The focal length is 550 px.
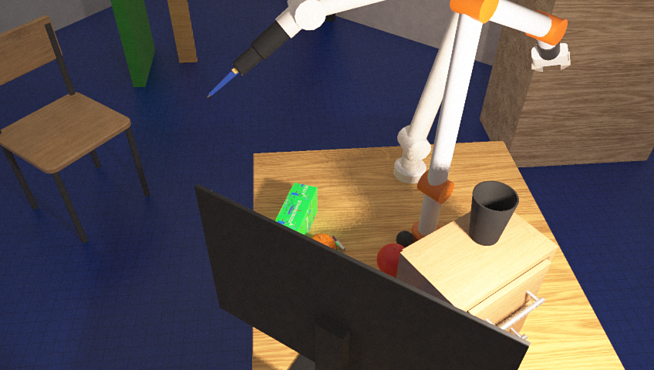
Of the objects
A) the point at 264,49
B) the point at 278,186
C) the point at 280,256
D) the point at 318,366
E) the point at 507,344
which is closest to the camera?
the point at 507,344

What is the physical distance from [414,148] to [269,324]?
0.673 m

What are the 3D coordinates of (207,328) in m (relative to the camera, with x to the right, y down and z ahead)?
(-0.485, 0.582, 2.214)

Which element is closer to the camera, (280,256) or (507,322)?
(280,256)

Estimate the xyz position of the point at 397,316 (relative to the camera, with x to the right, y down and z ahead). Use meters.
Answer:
(0.107, 0.199, 0.829)

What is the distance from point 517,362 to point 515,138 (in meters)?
2.250

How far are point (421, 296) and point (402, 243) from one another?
62.6 cm

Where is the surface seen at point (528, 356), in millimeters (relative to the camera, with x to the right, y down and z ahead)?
(440, 375, 1196)

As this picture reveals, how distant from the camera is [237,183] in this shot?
2.853m

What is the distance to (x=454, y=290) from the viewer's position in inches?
38.63

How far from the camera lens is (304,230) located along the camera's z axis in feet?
4.589

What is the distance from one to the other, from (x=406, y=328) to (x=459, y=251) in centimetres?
26.7

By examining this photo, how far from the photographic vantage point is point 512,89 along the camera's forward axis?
279.8 cm

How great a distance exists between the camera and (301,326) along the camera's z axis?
101.6 centimetres

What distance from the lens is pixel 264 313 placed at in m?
1.065

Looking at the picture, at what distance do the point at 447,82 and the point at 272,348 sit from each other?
0.681 m

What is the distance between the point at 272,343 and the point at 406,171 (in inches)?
25.41

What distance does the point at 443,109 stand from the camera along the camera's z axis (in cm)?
115.5

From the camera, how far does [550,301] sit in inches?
51.27

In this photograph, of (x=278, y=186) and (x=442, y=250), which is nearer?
(x=442, y=250)

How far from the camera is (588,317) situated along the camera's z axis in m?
1.272

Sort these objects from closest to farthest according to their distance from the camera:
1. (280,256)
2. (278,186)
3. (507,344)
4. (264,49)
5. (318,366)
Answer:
(507,344)
(280,256)
(318,366)
(264,49)
(278,186)

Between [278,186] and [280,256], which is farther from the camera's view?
[278,186]
